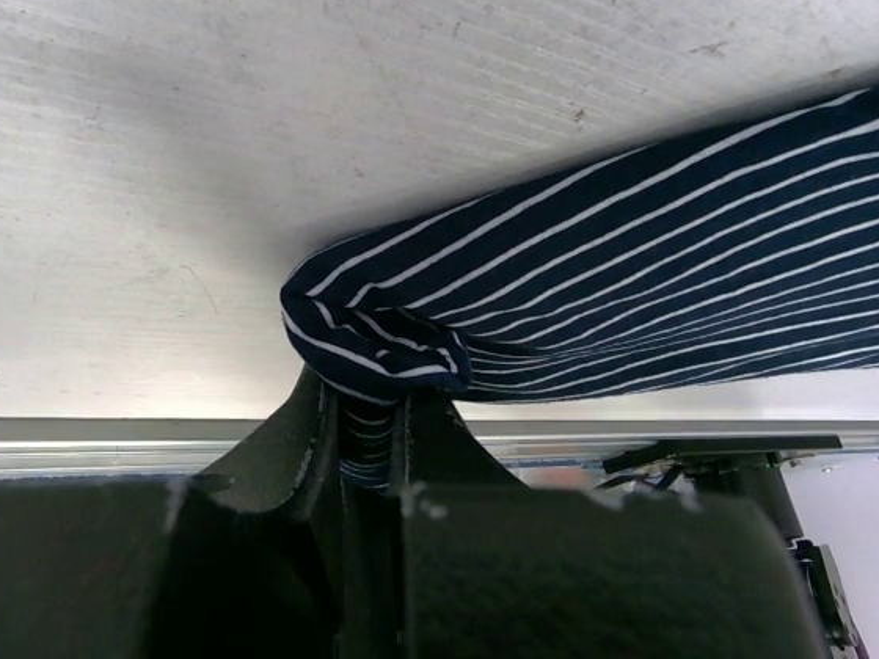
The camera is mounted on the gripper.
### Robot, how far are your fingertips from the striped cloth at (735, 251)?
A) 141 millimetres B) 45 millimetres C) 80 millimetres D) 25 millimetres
C

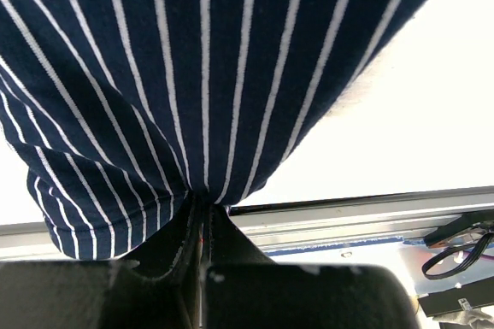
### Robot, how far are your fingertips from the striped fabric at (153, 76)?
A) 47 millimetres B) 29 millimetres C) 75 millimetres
C

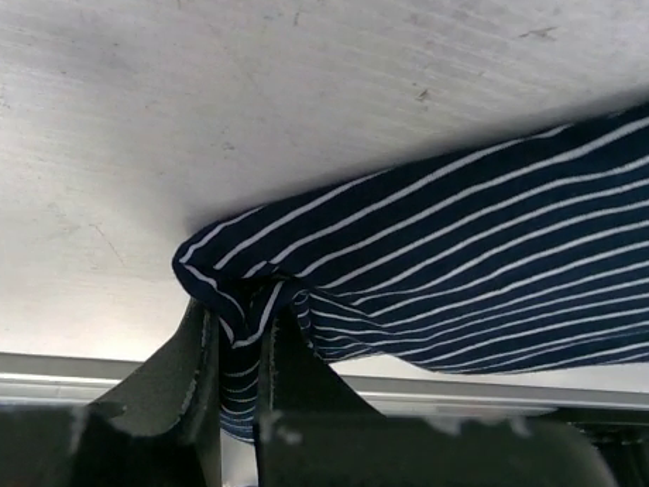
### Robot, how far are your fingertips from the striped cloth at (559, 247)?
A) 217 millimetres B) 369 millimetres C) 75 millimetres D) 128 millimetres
C

